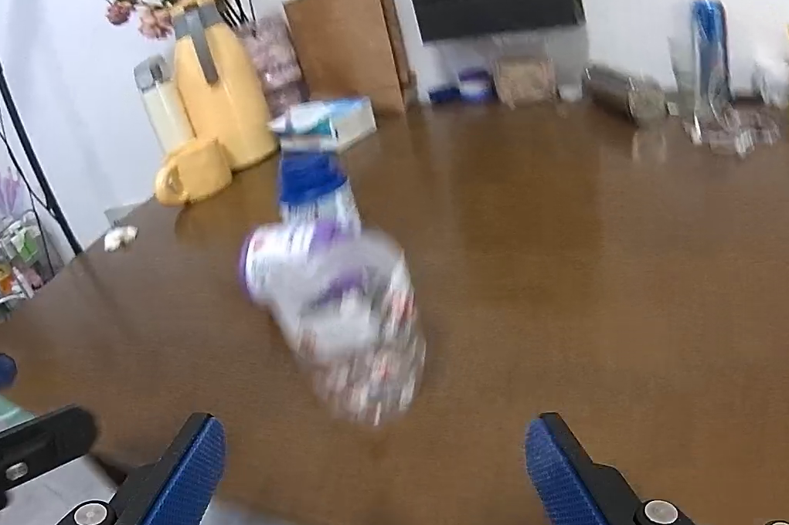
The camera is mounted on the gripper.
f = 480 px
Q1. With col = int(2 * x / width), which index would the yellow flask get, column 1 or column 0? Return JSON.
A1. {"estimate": "column 0"}

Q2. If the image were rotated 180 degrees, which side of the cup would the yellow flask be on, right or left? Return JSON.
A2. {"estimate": "right"}

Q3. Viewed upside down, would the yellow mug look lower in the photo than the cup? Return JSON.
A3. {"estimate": "yes"}

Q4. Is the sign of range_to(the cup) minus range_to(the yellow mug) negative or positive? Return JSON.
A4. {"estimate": "negative"}

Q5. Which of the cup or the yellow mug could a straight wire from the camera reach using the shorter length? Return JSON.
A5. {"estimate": "the cup"}

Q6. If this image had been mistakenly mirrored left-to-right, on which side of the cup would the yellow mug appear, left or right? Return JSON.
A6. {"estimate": "right"}

